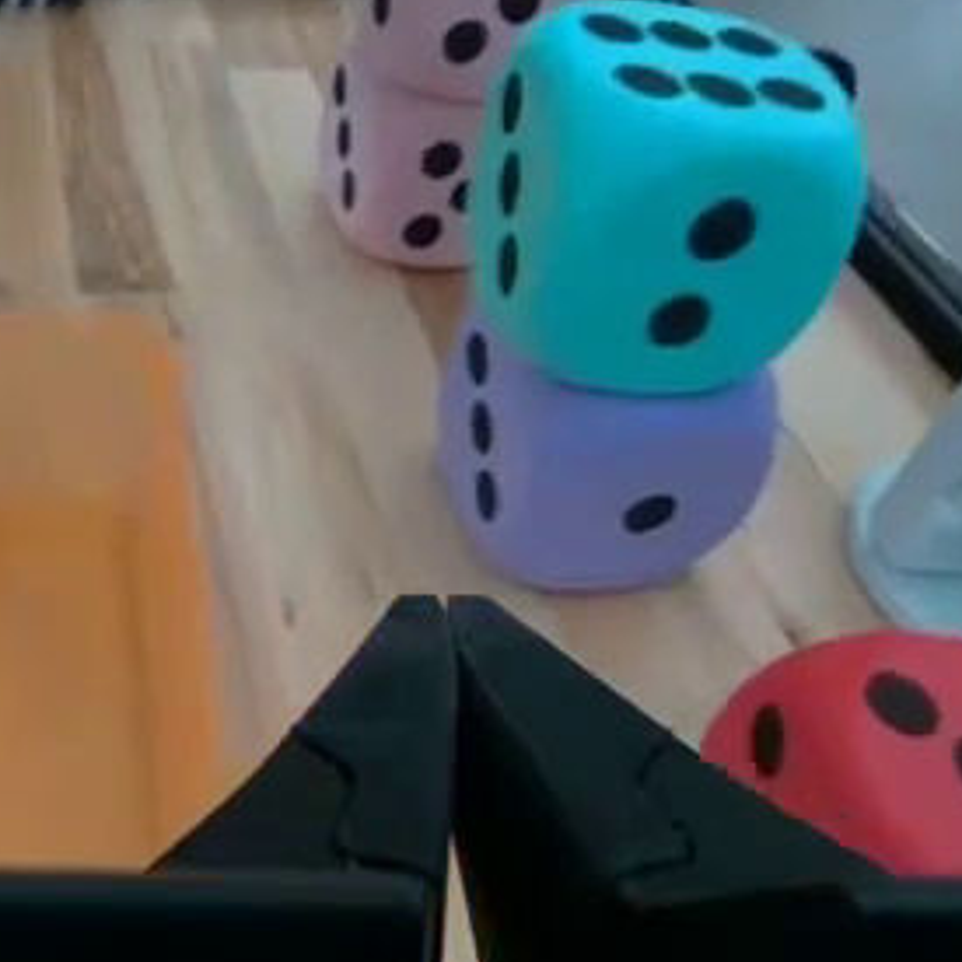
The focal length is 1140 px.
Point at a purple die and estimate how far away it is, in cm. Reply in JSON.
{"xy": [606, 467], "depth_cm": 32.3}
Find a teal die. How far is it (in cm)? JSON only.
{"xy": [669, 145], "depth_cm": 26.0}
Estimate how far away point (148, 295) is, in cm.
44.3
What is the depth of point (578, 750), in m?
0.07
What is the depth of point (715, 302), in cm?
28.9
